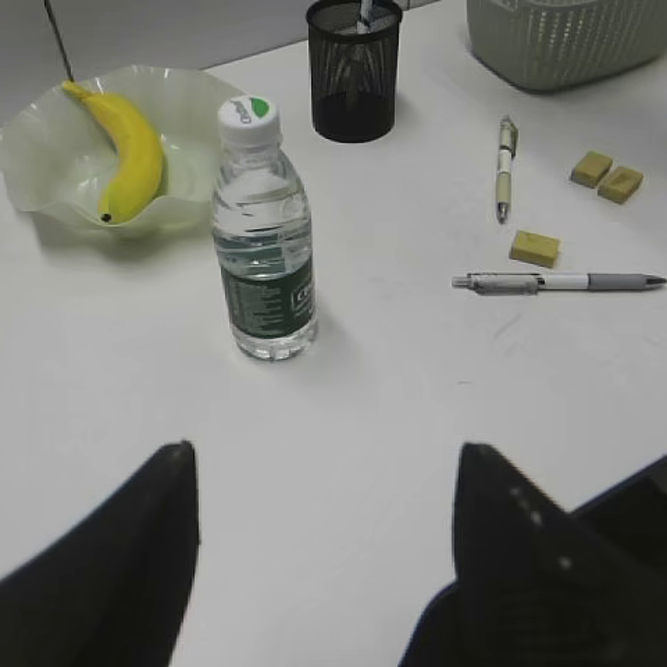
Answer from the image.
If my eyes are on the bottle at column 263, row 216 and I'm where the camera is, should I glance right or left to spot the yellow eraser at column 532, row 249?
Right
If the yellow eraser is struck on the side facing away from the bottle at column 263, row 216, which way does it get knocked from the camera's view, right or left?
Left
